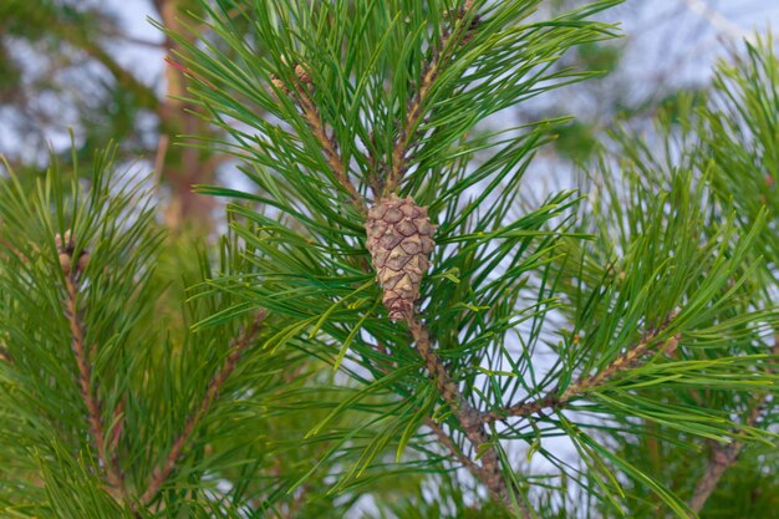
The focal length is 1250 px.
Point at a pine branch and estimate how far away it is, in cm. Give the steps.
Pixel: (86, 366)
Endpoints: (59, 237), (116, 498)
Apparent size = √((116 − 59)² + (498 − 237)²) = 267 px
Real size ≈ 11.9 cm
Distance = focal length × real size ÷ apparent size = 1250 × 11.9 ÷ 267 = 55.7 cm
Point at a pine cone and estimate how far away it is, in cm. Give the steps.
Pixel: (400, 252)
Endpoints: (395, 194), (402, 319)
Apparent size = √((402 − 395)² + (319 − 194)²) = 125 px
Real size ≈ 4.5 cm
Distance = focal length × real size ÷ apparent size = 1250 × 4.5 ÷ 125 = 45.0 cm
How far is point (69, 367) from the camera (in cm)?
55.7
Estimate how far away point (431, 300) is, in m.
0.500
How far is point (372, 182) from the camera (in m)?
0.479
